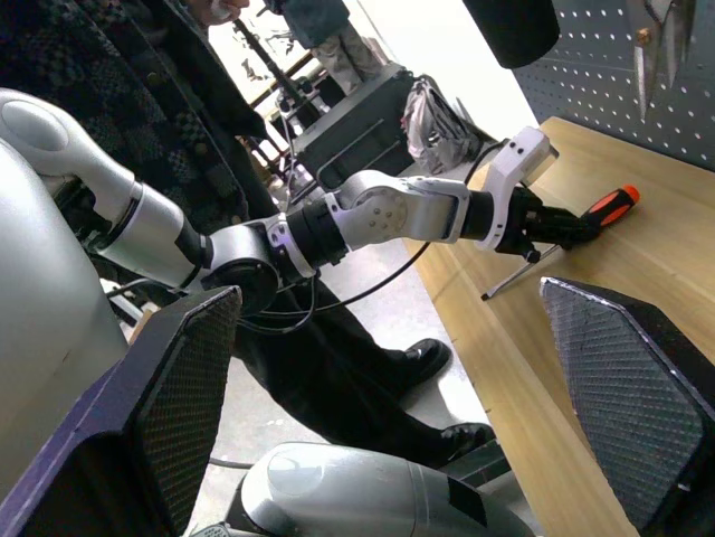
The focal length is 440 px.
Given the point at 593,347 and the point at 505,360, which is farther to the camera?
the point at 505,360

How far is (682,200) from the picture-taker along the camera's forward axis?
0.406 m

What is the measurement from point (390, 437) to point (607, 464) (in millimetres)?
945

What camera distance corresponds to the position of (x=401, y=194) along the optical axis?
0.397 m

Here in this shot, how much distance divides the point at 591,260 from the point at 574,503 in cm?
23.0

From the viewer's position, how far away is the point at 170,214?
36.5cm

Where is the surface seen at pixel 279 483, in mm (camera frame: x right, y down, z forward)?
(-69, 203, 412)

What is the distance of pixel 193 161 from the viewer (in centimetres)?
65.6

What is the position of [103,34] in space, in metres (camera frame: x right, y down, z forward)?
(-0.325, -0.304, 0.567)

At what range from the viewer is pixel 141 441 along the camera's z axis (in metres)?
0.059

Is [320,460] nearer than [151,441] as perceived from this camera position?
No

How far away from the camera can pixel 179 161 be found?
63.9 cm

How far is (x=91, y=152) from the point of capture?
311mm

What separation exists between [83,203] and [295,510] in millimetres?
314

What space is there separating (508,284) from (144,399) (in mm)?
461

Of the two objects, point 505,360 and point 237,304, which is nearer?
point 237,304

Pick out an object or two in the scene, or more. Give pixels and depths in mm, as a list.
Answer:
- screwdriver (612, 207): 435 mm

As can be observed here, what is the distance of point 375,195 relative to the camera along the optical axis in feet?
1.269
